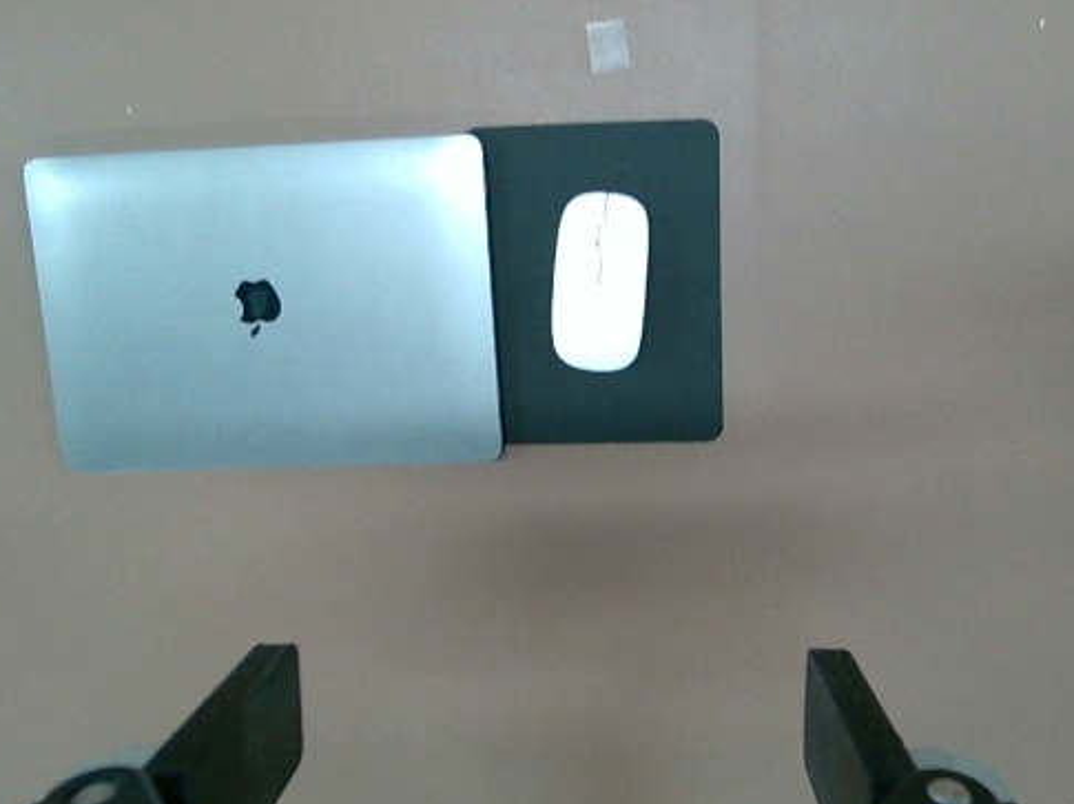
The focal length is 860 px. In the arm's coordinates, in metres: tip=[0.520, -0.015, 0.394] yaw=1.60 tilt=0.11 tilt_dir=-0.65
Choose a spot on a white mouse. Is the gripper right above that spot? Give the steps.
White mouse: pixel (605, 233)
Going straight down, the gripper lands at: (634, 336)
Offset right in the image ≈ -0.017 m
Offset up in the image ≈ 0.066 m
Image right, in the arm's axes = (cos(yaw), sin(yaw)) = (cos(1.60), sin(1.60)) = (-0.029, 1.000)
Image up, in the arm's axes = (-sin(yaw), cos(yaw)) = (-1.000, -0.029)
Move = offset right · image right + offset up · image up = -0.017 · (-0.029, 1.000) + 0.066 · (-1.000, -0.029) = (-0.066, -0.019) m
New position = tip + move = (0.520, -0.015) + (-0.066, -0.019) = (0.454, -0.034) m
Distance to move = √((-0.066)² + (-0.019)²) = 0.069 m
Lined up (within 0.02 m)? 0.069 ≥ 0.02, so no
